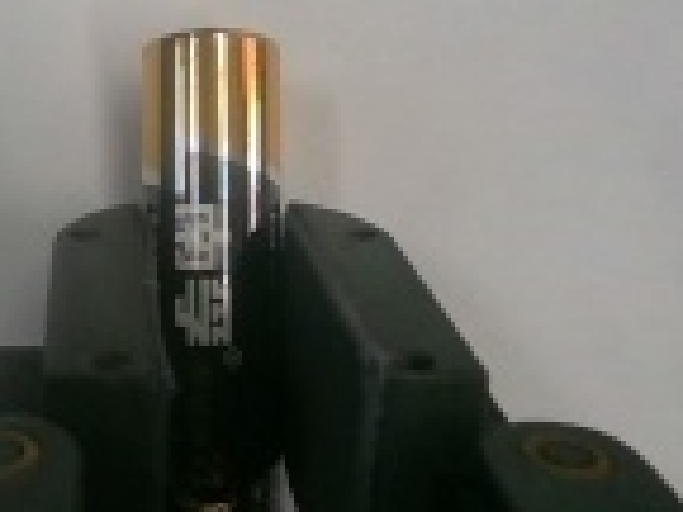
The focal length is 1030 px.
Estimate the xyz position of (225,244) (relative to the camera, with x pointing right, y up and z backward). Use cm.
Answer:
(-1.0, 0.1, -8.8)

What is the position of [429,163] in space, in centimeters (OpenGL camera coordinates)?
(0.9, 1.1, -12.3)

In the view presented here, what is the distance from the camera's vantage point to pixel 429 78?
0.124 metres

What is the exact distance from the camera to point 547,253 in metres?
0.125

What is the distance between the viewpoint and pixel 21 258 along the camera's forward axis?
11.2 cm

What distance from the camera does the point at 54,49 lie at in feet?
0.378

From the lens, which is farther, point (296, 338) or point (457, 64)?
point (457, 64)

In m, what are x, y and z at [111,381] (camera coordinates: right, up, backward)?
(-0.016, -0.009, -0.070)

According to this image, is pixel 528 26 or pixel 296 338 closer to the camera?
pixel 296 338

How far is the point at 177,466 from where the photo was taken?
0.088 meters

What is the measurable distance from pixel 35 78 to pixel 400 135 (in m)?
0.043

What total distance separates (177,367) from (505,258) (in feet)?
0.162

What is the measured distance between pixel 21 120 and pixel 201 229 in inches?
1.48

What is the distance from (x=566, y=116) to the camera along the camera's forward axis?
0.127 m

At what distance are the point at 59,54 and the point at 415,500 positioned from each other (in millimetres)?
68

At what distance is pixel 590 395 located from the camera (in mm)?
125

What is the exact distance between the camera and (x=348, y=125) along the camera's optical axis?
0.400 feet

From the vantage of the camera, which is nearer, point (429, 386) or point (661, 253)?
point (429, 386)

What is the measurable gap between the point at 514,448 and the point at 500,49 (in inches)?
2.55

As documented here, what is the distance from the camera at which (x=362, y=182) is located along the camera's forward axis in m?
0.121
